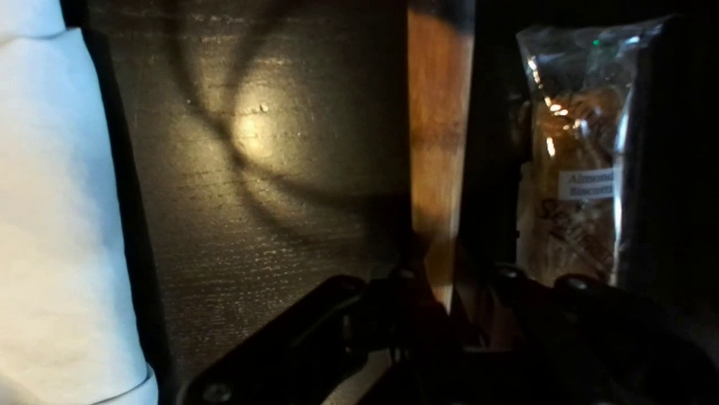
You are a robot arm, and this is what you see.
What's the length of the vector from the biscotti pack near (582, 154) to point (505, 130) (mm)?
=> 28
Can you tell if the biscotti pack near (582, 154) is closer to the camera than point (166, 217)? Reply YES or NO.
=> YES.
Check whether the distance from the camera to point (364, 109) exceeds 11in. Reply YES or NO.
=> NO.
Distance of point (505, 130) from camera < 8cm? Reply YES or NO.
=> NO.
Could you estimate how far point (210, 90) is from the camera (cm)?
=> 15.8
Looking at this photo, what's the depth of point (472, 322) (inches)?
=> 5.4
